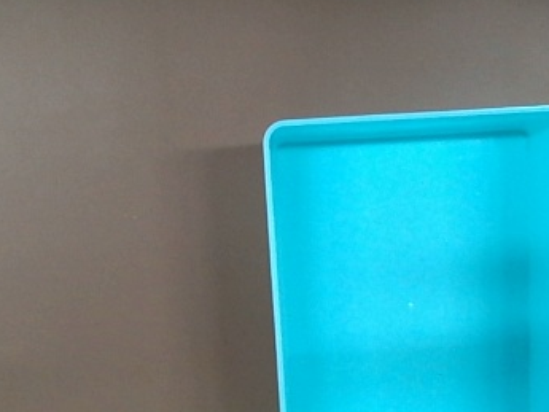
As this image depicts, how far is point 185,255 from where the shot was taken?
532 millimetres

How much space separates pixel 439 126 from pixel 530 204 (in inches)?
4.68

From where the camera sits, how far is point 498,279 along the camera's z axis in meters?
0.54

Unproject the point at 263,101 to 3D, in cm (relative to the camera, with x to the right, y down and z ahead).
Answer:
(-0.9, -8.8, 52.8)

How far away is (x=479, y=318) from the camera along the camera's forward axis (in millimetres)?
542

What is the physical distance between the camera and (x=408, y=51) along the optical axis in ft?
1.74

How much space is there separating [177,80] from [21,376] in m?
0.29

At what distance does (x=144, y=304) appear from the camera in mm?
533

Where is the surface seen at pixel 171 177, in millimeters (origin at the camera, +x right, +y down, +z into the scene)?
(-88, -24, 529)

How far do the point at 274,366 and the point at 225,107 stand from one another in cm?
23.0

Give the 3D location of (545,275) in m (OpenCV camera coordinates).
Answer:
(0.229, 0.060, 0.517)

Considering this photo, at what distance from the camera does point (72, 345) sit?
532mm

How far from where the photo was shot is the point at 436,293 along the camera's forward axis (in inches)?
21.26

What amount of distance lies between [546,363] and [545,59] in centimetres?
26.0

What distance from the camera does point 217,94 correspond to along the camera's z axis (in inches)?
20.73

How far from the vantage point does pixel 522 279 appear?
0.54 metres

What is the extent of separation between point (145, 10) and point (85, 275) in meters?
0.23

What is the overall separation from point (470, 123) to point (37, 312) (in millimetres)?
394
